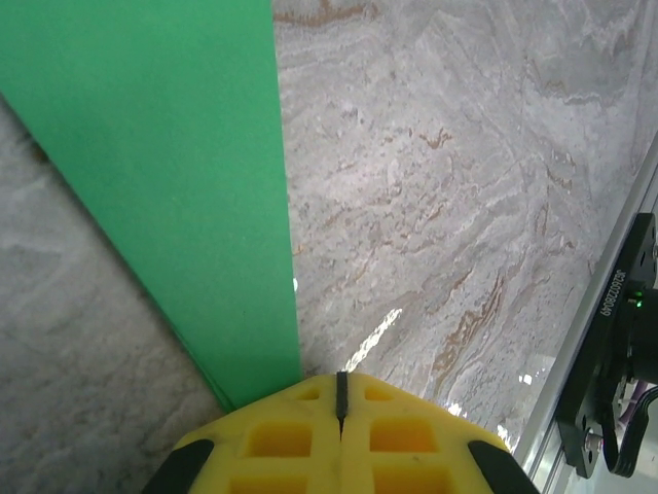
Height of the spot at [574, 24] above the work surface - 0.0 cm
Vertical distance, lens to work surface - 6.8 cm
